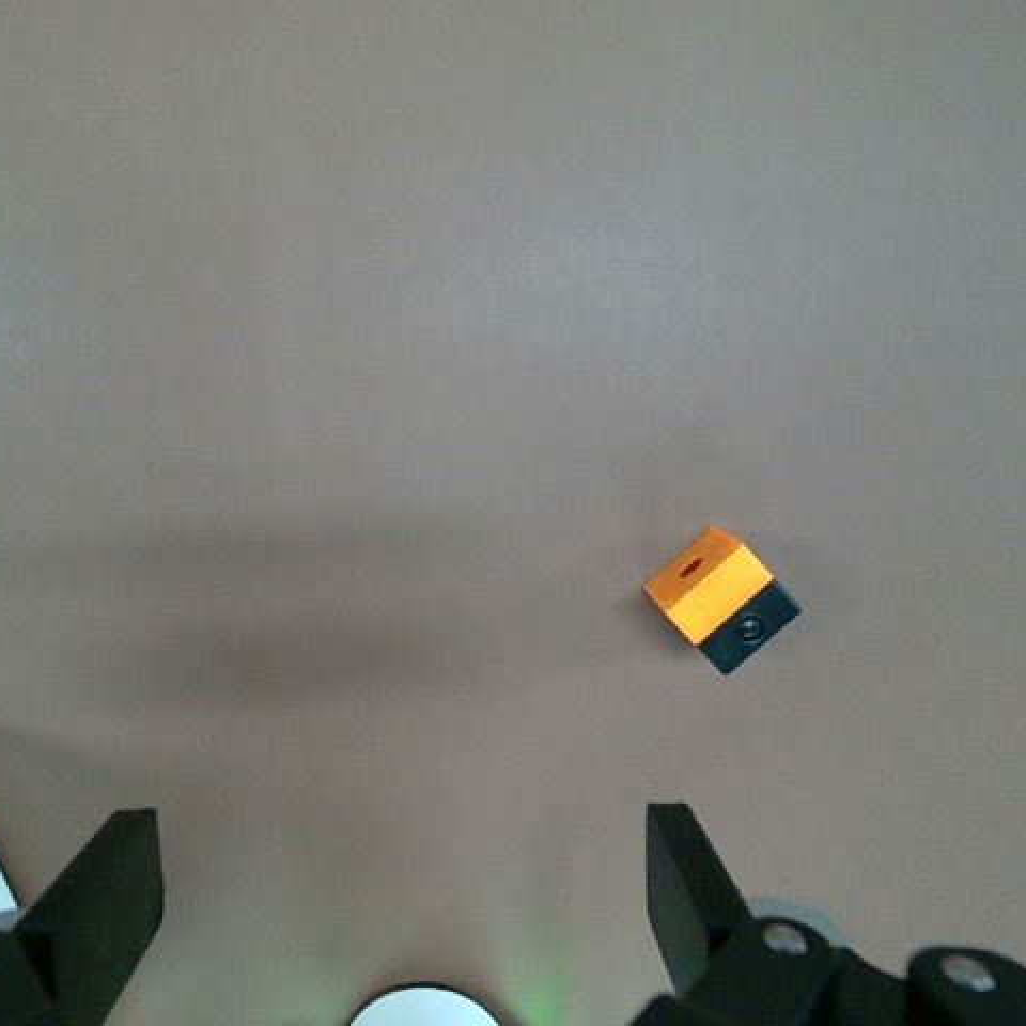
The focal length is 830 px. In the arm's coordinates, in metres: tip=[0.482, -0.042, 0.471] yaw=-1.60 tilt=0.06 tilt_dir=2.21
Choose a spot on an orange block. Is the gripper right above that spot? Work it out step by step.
Orange block: pixel (721, 597)
Going straight down, the gripper lands at: (465, 501)
Gap right in the picture ≈ 0.177 m
Gap up in the picture ≈ -0.059 m
Picture right, in the arm's axes = (cos(yaw), sin(yaw)) = (cos(-1.60), sin(-1.60)) = (-0.029, -1.000)
Picture up, in the arm's axes = (-sin(yaw), cos(yaw)) = (1.000, -0.029)
Move = gap right × picture right + gap up × picture up = 0.177 × (-0.029, -1.000) + (-0.059) × (1.000, -0.029) = (-0.064, -0.175) m
New position = tip + move = (0.482, -0.042) + (-0.064, -0.175) = (0.418, -0.217) m
Length of the move = √((-0.064)² + (-0.175)²) = 0.186 m
Lined up (within 0.02 m)? 0.186 ≥ 0.02, so no
